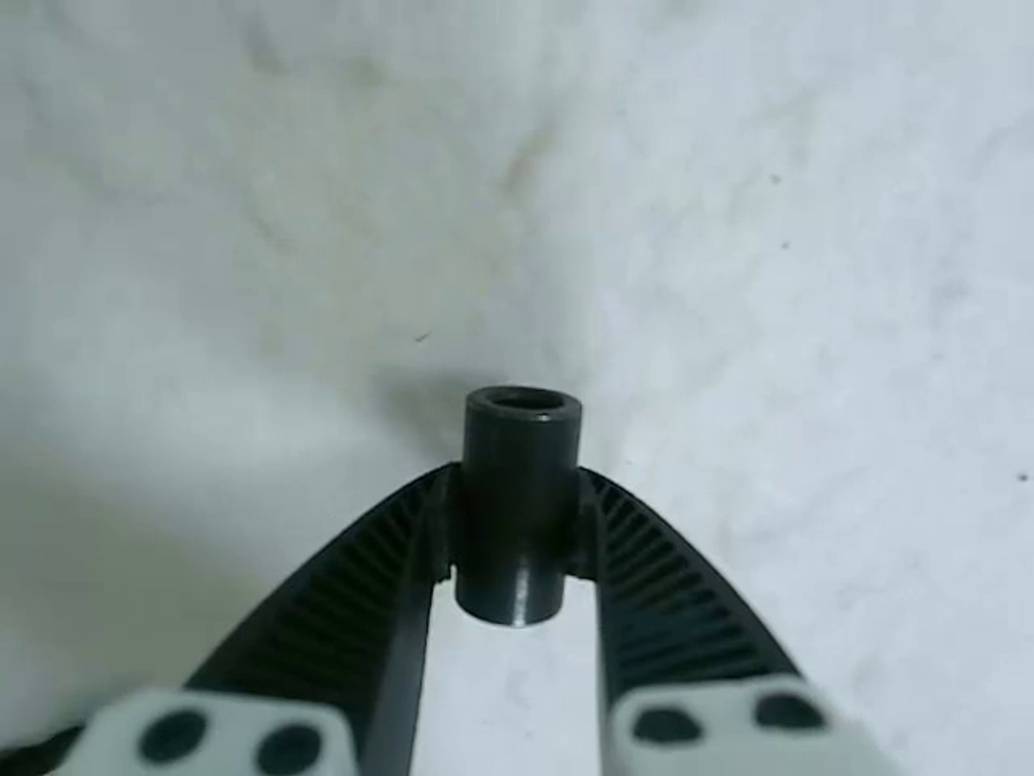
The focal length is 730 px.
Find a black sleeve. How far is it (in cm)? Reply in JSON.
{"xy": [521, 434], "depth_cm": 11.5}
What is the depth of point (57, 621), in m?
0.153
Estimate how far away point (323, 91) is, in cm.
11.9
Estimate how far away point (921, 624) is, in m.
0.158
